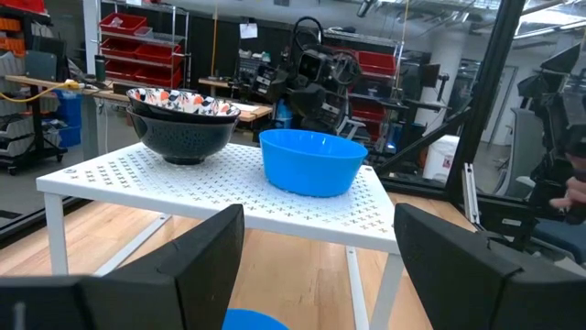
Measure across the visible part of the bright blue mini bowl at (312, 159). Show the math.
Real size ≈ 9.6 cm
Opposite edges: (262, 155), (357, 171)
Size in the image = √((357 - 262)² + (171 - 155)²) = 96 px
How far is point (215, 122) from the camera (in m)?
0.295
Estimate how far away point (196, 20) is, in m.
3.432
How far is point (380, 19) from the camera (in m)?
3.444
